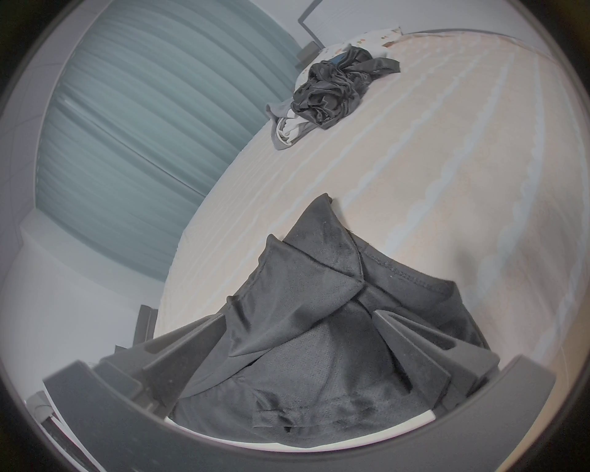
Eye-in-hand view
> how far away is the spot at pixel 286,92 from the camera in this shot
1149 mm
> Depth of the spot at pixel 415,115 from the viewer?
157 mm
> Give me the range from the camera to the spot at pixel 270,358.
138 mm
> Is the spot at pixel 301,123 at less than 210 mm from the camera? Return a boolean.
false
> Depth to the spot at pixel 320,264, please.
158 mm
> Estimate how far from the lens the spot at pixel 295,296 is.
158 mm
